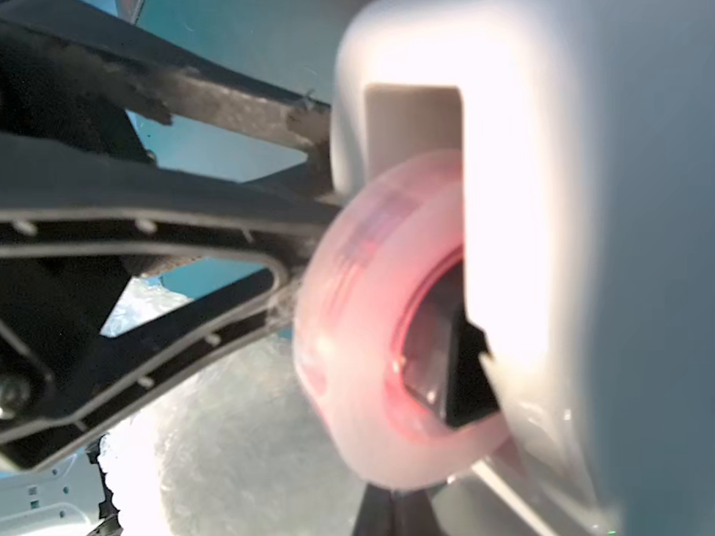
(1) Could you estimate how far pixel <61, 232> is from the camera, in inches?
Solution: Looking through the camera, pixel <61, 232> is about 2.9 inches away.
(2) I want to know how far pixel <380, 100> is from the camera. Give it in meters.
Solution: In this image, the depth of pixel <380, 100> is roughly 0.071 meters.
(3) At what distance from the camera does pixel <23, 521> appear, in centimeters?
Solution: The depth of pixel <23, 521> is 46.4 centimeters.
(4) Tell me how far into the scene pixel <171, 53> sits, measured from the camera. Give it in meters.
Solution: Looking through the camera, pixel <171, 53> is about 0.098 meters away.
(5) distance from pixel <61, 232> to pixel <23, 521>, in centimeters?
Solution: Going straight from pixel <61, 232> to pixel <23, 521> covers 50.9 centimeters.
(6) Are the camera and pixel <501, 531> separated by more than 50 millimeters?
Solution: yes
